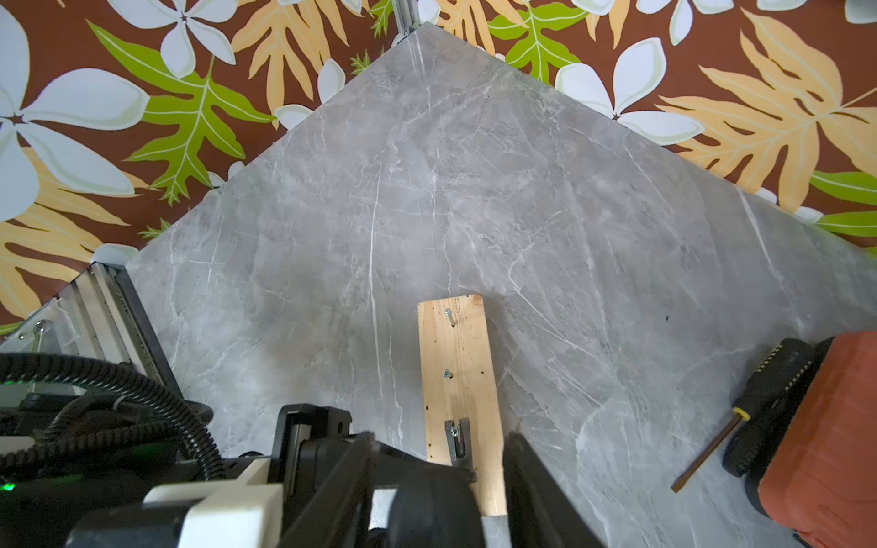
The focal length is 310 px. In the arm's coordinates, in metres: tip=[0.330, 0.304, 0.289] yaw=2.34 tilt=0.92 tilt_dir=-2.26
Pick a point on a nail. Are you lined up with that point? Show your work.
Nail: pixel (455, 430)
Where the gripper would land if lowered straight down: (472, 437)
Gap right in the image ≈ -0.017 m
Gap up in the image ≈ 0.005 m
Image right, in the arm's axes = (cos(yaw), sin(yaw)) = (cos(2.34), sin(2.34)) = (-0.696, 0.718)
Image up, in the arm's axes = (-sin(yaw), cos(yaw)) = (-0.718, -0.696)
Move = gap right × image right + gap up × image up = -0.017 × (-0.696, 0.718) + 0.005 × (-0.718, -0.696) = (0.008, -0.016) m
Goal = tip + move = (0.330, 0.304) + (0.008, -0.016) = (0.338, 0.288) m
Length of the move = √(0.008² + (-0.016)²) = 0.018 m
Lined up (within 0.02 m)? 0.018 < 0.02, so yes
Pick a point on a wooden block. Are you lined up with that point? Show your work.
Wooden block: pixel (458, 361)
Where the gripper would land if lowered straight down: (472, 437)
Gap right in the image ≈ -0.013 m
Gap up in the image ≈ 0.070 m
Image right, in the arm's axes = (cos(yaw), sin(yaw)) = (cos(2.34), sin(2.34)) = (-0.696, 0.718)
Image up, in the arm's axes = (-sin(yaw), cos(yaw)) = (-0.718, -0.696)
Move = gap right × image right + gap up × image up = -0.013 × (-0.696, 0.718) + 0.070 × (-0.718, -0.696) = (-0.041, -0.058) m
Goal = tip + move = (0.330, 0.304) + (-0.041, -0.058) = (0.289, 0.246) m
Length of the move = √((-0.041)² + (-0.058)²) = 0.071 m
Lined up (within 0.02 m)? 0.071 ≥ 0.02, so no
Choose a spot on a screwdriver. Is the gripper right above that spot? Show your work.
Screwdriver: pixel (707, 455)
Where the gripper would land if lowered straight down: (472, 437)
Gap right in the image ≈ 0.229 m
Gap up in the image ≈ -0.014 m
Image right, in the arm's axes = (cos(yaw), sin(yaw)) = (cos(2.34), sin(2.34)) = (-0.696, 0.718)
Image up, in the arm's axes = (-sin(yaw), cos(yaw)) = (-0.718, -0.696)
Move = gap right × image right + gap up × image up = 0.229 × (-0.696, 0.718) + (-0.014) × (-0.718, -0.696) = (-0.149, 0.174) m
Goal = tip + move = (0.330, 0.304) + (-0.149, 0.174) = (0.181, 0.478) m
Length of the move = √((-0.149)² + 0.174²) = 0.229 m
Lined up (within 0.02 m)? 0.229 ≥ 0.02, so no
